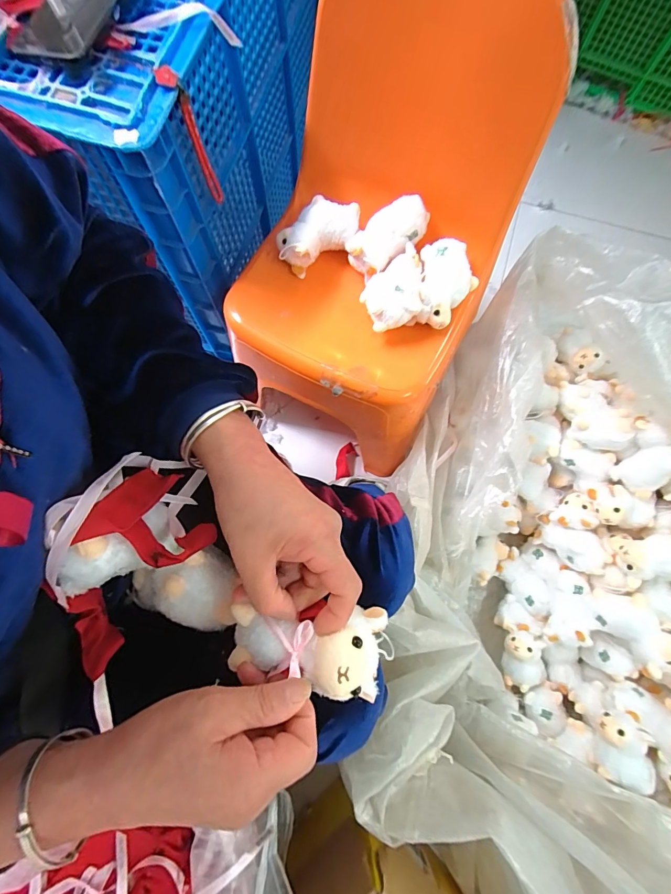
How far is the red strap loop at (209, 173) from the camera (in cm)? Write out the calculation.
Edge pixels: (159, 65), (223, 198)
Actual span ≈ 17.1 cm
Apparent span = √((223 - 159)² + (198 - 65)²) = 148 px
Focal length ≈ 400 px
Depth = focal length × actual span / apparent span = 400 × 17.1 / 148 = 46.2 cm
